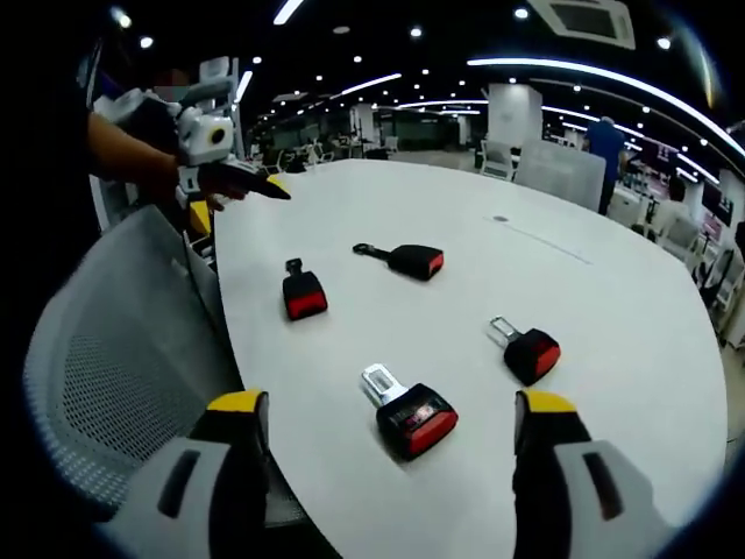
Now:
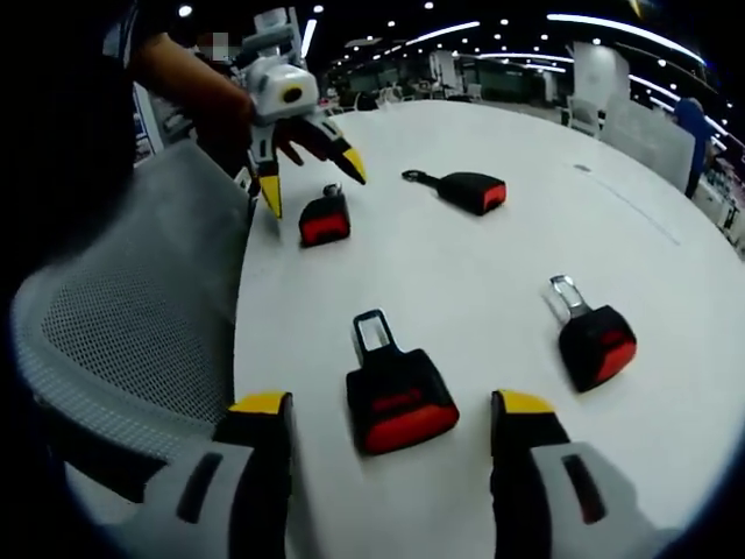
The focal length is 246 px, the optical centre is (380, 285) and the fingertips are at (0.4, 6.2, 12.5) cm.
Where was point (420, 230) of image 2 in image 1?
[382, 298]
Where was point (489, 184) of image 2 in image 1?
[431, 255]
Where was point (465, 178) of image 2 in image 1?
[410, 251]
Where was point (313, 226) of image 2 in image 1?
[298, 304]
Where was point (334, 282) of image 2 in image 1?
[329, 349]
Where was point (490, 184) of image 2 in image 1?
[432, 255]
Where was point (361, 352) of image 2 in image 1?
[375, 395]
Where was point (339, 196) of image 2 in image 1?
[306, 272]
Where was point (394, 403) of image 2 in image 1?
[416, 418]
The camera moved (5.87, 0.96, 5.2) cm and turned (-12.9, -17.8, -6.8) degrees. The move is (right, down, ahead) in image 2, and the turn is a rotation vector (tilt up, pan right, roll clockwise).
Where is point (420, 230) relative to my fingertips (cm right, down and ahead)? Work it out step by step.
In image 1: (382, 298)
Lens distortion: small
With the camera's turn undone = (382, 298) rotated by (12.9, 17.8, 6.8) degrees = (464, 246)
Parallax in x = 464 - 420 = 44 px
Pixels from centre = 464 - 380 = 84 px
Depth = (focal length * move right - pixels from centre * move ahead) / parallax = (246 * 5.87 - 84 * 5.2) / 44 = (1444.02 - 436.8) / 44 = 1007.22 / 44 = 22.9 cm
Right of the camera: about 3.8 cm
Down from the camera: about -5.3 cm
Offset = (right, down, depth) - fingertips = (3.8, -5.3, 22.9) - (0.4, 6.2, 12.5) = (3.4, -11.5, 10.4) cm
Between the fingers? no
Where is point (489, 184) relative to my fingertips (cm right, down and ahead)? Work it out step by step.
In image 1: (431, 255)
Lens distortion: too large to triangulate
Depth: about 22.8 cm
Right of the camera: about 11.6 cm
Down from the camera: about -10.8 cm
Offset = (right, down, depth) - fingertips = (11.6, -10.8, 22.8) - (0.4, 6.2, 12.5) = (11.2, -17.0, 10.3) cm
Between the fingers? no
